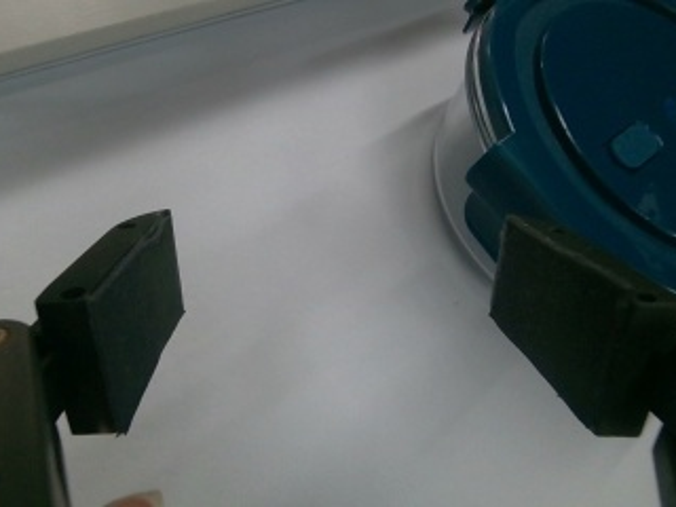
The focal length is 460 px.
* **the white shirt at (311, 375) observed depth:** no white shirt visible
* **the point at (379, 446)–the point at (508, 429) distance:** 5.4cm
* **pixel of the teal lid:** (639, 136)
